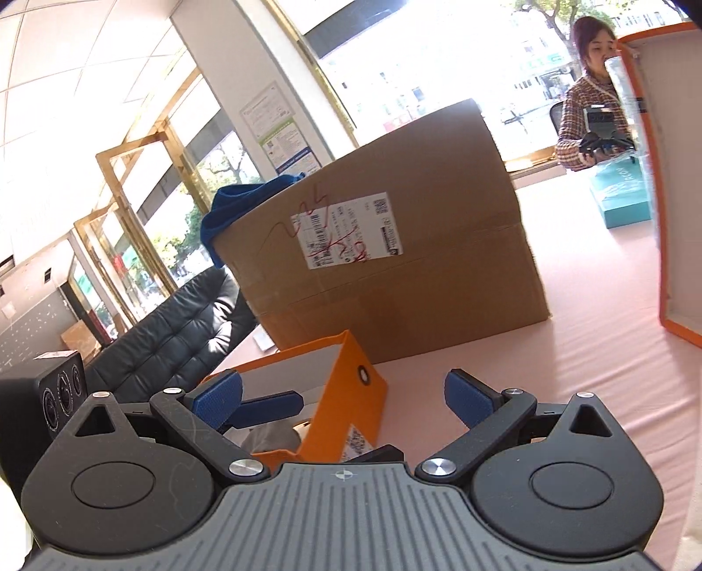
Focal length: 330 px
camera depth of the surface at (125,334) - 164.9 cm
measured depth of the surface at (335,383) - 32.2 cm
the surface at (110,162) camera range - 207.9 cm
distance from camera to the surface at (586,275) - 38.0 cm
distance between the surface at (325,155) and the surface at (110,162) - 195.3 cm
